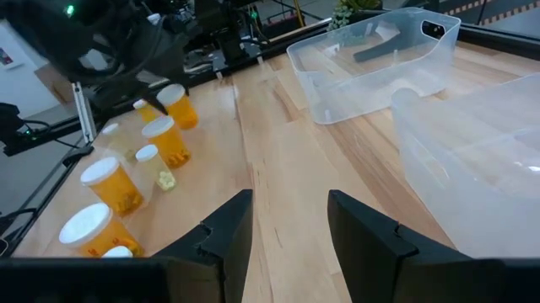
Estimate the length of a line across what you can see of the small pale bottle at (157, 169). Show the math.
Physical span ≈ 6.5 cm
Edge pixels: (143, 147), (170, 188)
Span in the image = √((170 − 143)² + (188 − 147)²) = 49 px
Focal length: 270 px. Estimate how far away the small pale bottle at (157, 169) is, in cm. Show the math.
Depth = focal length × physical span ÷ span in the image = 270 × 6.5 ÷ 49 = 35.8 cm
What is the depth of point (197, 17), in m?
0.59
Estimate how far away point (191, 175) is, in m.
0.38
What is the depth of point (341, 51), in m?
0.49
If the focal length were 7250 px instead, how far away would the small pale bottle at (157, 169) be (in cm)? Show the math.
Depth = focal length × physical span ÷ span in the image = 7250 × 6.5 ÷ 49 = 961.7 cm
